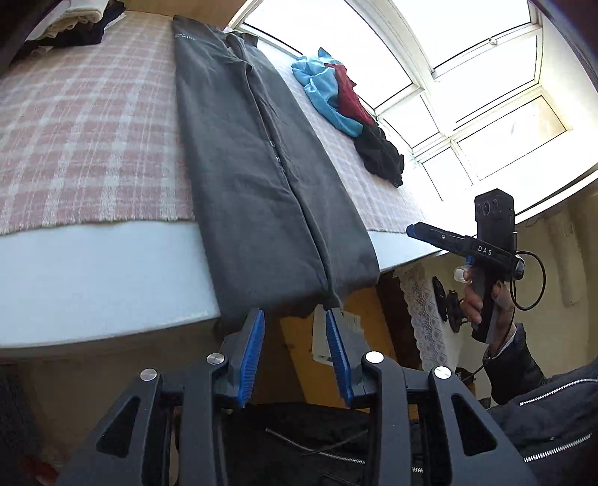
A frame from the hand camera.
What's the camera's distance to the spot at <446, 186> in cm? 147.7
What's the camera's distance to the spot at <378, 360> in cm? 7.2
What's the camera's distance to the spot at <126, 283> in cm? 11.2
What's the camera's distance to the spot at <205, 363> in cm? 7.1
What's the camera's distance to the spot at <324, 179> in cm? 29.2
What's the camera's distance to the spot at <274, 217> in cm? 19.9
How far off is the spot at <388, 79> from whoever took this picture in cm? 79.7
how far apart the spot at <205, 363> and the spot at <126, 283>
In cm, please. 8.5
